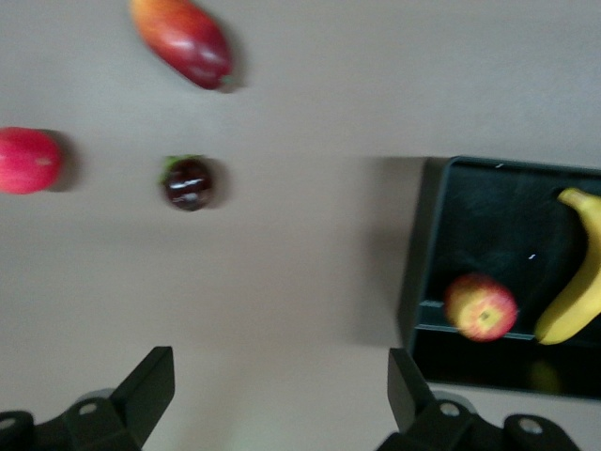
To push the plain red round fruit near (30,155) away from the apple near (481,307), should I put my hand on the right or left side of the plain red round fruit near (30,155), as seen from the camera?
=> Right.
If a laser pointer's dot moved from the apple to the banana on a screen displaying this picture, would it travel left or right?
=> Right.
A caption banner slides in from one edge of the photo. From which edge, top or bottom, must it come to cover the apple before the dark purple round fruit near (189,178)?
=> Bottom.
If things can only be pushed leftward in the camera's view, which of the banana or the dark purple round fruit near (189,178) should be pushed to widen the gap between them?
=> The dark purple round fruit.
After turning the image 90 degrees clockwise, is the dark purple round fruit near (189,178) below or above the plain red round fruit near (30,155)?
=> Below.
